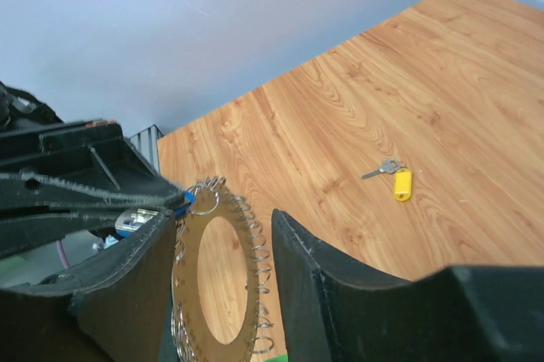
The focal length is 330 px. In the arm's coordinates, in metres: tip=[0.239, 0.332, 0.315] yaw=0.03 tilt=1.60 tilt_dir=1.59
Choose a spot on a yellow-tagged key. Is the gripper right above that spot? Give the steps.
Yellow-tagged key: at (403, 175)
Spot straight below the gripper: (326, 361)
Error right in the image ≈ 0.149 m
Error up in the image ≈ 0.210 m
Image right, in the arm's axes = (cos(yaw), sin(yaw)) = (cos(0.03), sin(0.03)) = (1.000, 0.030)
Image up, in the arm's axes = (-sin(yaw), cos(yaw)) = (-0.030, 1.000)
Move = error right * image right + error up * image up = 0.149 * (1.000, 0.030) + 0.210 * (-0.030, 1.000) = (0.143, 0.214) m
New position = tip + move = (0.239, 0.332) + (0.143, 0.214) = (0.382, 0.546) m
Length of the move = sqrt(0.143^2 + 0.214^2) = 0.257 m
Lined up (within 0.02 m)? 0.257 >= 0.02, so no
